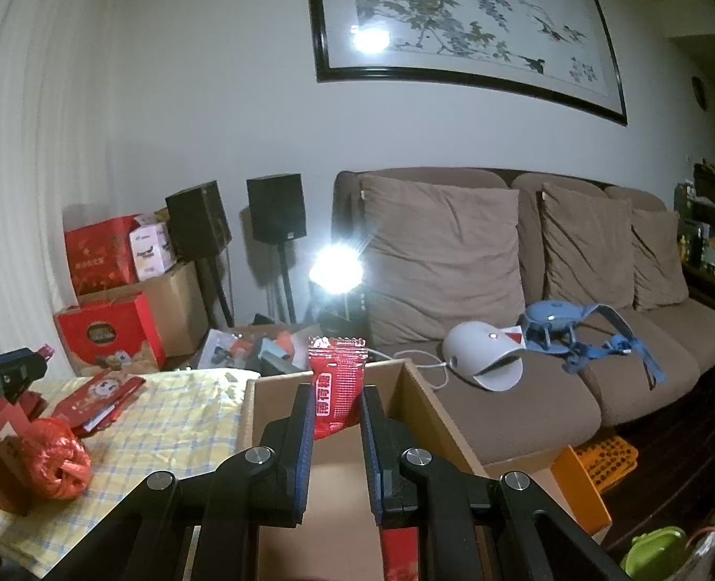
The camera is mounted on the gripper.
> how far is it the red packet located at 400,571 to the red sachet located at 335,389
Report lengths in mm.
about 277mm
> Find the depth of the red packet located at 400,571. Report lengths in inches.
about 9.3in
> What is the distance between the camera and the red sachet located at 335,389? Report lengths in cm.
about 12.4cm
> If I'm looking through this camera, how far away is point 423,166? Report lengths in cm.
about 119.4cm
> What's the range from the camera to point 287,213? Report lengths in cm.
about 104.2cm
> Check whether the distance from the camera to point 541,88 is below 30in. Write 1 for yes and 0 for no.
0
